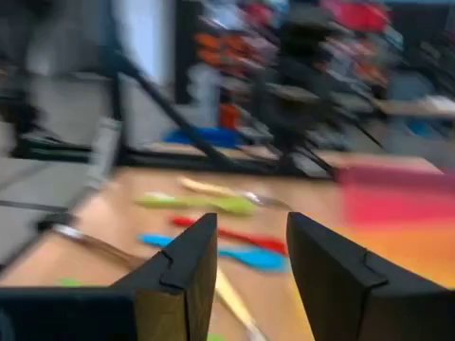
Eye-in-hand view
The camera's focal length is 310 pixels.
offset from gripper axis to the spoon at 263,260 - Right: 5 centimetres / down: 20 centimetres.
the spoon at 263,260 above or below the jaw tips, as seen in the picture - Below.
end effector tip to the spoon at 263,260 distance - 33 centimetres.
